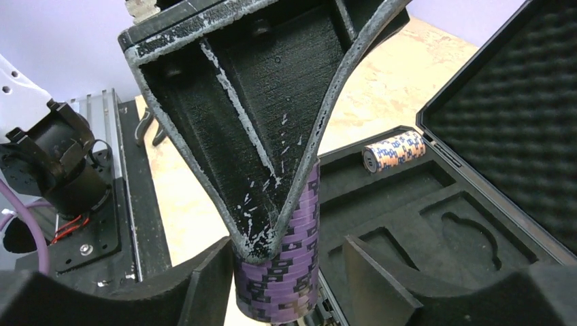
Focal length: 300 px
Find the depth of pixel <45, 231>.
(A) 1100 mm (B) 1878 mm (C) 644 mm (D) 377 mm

D

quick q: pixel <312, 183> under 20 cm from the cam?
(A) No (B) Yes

B

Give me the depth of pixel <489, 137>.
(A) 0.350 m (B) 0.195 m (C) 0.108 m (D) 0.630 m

A

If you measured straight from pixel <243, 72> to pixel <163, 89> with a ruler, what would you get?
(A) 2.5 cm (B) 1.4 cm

A

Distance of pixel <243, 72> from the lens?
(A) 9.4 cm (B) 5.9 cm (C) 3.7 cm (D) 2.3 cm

A

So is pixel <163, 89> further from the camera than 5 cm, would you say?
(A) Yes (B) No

A

